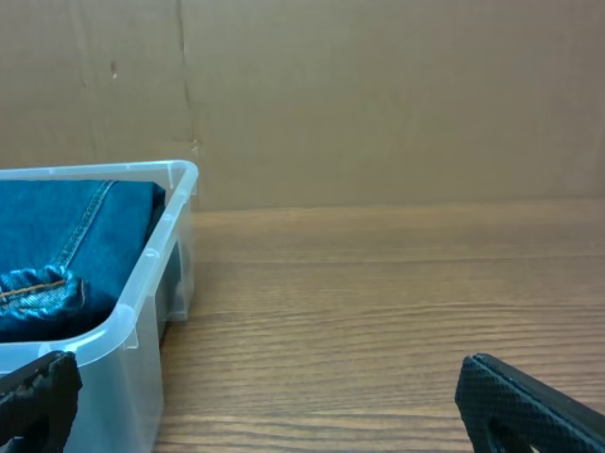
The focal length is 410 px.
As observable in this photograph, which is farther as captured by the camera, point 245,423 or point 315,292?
point 315,292

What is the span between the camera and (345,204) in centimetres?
64.9

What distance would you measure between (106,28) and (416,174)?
48.4cm

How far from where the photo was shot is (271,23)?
53.5 centimetres

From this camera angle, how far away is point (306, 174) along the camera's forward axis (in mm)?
624

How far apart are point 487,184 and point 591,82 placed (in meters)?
0.188

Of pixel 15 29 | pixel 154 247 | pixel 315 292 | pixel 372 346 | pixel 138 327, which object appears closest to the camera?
pixel 138 327

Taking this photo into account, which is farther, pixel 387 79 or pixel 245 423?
pixel 387 79

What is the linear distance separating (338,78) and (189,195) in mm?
322

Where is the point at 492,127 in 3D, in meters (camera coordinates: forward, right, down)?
(0.615, 0.273, -0.144)

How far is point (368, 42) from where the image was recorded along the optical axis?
55.5 cm

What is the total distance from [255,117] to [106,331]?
17.72 inches

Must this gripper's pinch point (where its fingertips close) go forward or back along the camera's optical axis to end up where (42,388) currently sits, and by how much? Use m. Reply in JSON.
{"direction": "back", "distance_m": 0.018}

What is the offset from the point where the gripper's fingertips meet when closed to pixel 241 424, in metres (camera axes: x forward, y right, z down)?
(0.195, -0.036, 0.108)

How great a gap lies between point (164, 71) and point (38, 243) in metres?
0.343

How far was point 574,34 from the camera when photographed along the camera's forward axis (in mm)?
572

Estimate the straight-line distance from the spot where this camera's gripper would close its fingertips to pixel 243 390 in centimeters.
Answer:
24.5

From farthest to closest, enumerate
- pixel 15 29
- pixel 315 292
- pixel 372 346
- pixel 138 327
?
pixel 15 29, pixel 315 292, pixel 372 346, pixel 138 327

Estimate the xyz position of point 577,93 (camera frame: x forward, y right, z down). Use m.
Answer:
(0.604, 0.385, -0.187)

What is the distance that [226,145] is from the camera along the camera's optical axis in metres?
0.596

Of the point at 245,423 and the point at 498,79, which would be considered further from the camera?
the point at 498,79

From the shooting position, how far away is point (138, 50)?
1.750 ft

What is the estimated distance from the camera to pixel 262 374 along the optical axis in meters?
0.332

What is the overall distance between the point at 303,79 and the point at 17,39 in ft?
1.280

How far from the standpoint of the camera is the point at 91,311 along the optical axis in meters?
0.217

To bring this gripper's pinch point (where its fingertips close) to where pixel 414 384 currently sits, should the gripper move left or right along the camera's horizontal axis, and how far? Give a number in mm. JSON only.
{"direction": "right", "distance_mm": 94}

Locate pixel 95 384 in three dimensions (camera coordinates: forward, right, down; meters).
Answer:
(0.193, -0.102, 0.078)
